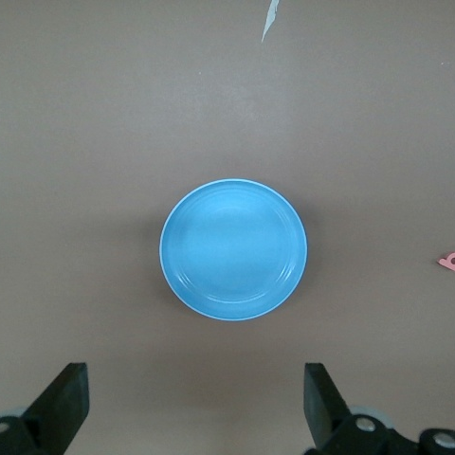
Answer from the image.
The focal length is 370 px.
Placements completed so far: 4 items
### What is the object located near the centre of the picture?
It is a round blue plate.

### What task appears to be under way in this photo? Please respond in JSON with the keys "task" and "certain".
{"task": "unclear; possibly approaching an item on the surface below the gripper", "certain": false}

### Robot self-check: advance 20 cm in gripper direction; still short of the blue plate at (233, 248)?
yep

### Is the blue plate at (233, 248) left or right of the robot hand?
To grasp the blue plate at (233, 248), the jaws have to slide right.

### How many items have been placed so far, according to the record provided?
According to the record, 4 items have been placed so far.

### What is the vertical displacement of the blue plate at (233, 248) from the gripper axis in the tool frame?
In gripper coordinates, the vertical delta from the gripper's pointing axis to the blue plate at (233, 248) is 0.8 cm up.

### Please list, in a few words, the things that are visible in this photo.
Blue plate, two dark gripper fingers, pink object at the edge, pale strip, greyish-brown surface.

